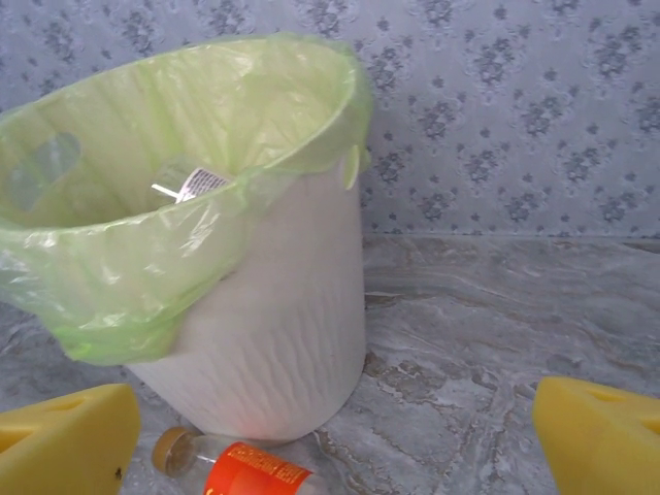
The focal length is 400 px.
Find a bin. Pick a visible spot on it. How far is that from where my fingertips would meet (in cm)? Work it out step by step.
Where the fingertips would meet: pixel (335, 400), depth ≈ 9.3 cm
Bin: pixel (225, 296), depth ≈ 21.2 cm
Ahead = object depth - fingertip depth = 21.2 - 9.3 = 11.9 cm
Right of the fingertips ≈ -5.7 cm
Down from the fingertips ≈ -1.0 cm
Total distance = √(ahead² + right² + down²) = √(11.9² + (-5.7)² + (-1.0)²) = 13.2 cm
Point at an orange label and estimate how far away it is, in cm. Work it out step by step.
Pixel: (245, 469)
Edges: (212, 468), (303, 468)
Size in pixels = 303 - 212 = 91 px
True size ≈ 7.4 cm
Depth = focal length · true size / size in pixels = 400 · 7.4 / 91 = 32.5 cm
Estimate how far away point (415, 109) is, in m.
0.477
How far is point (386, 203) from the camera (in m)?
0.579
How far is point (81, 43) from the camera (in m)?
0.499
